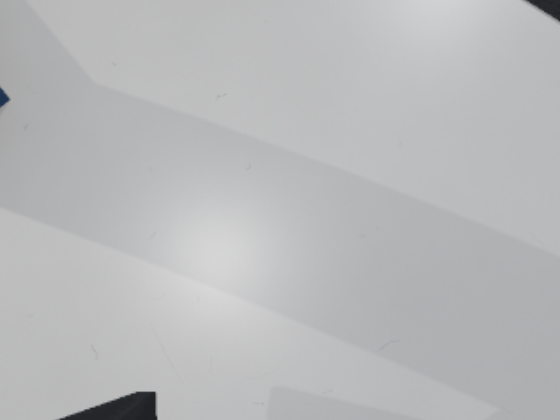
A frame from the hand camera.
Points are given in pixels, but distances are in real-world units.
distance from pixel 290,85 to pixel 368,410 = 4 inches
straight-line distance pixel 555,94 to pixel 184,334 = 5 inches
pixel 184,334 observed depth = 8 inches
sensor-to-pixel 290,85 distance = 8 inches
